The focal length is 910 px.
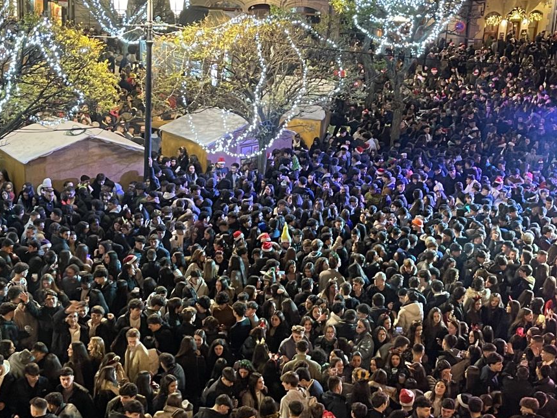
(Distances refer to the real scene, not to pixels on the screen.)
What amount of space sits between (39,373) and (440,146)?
13198 millimetres

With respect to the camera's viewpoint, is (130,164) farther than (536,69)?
No

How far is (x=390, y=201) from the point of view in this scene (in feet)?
50.1

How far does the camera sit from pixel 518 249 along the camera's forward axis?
12991 mm

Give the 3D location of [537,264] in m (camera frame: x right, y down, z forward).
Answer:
(3.58, 0.76, 12.48)

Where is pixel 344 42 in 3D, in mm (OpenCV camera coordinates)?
(2005, -5009, 27372)

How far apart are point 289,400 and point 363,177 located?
8472mm

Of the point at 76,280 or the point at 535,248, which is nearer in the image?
the point at 76,280

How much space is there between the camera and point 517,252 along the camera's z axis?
12742 millimetres

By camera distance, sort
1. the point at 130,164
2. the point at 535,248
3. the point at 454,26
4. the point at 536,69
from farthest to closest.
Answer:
the point at 454,26, the point at 536,69, the point at 130,164, the point at 535,248

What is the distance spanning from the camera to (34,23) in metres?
20.1

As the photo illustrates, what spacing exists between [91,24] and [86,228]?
2733 centimetres

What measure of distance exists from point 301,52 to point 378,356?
12.7 m

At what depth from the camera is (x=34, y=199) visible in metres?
14.7

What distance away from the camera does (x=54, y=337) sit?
9.94 m

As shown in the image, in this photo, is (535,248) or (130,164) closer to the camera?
(535,248)

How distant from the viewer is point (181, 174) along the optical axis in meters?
16.8

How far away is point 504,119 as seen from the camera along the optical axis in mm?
22281

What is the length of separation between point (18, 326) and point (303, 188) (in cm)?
652

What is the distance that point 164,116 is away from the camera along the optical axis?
2330cm

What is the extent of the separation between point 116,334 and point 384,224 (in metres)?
5.01

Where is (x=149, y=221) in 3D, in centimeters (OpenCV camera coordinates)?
(-192, 19, 1361)

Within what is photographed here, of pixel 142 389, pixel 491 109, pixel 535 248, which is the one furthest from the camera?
pixel 491 109
